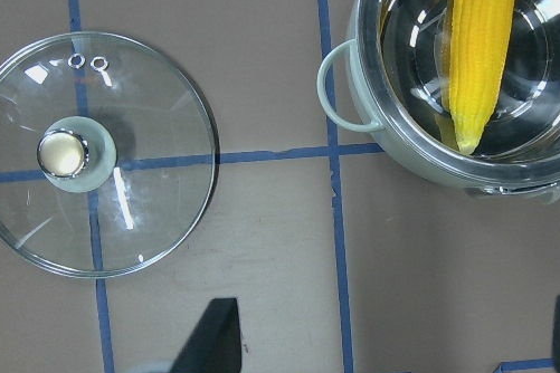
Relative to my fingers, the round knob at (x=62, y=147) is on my left.
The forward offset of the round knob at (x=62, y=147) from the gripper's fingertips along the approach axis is 11.3 inches.
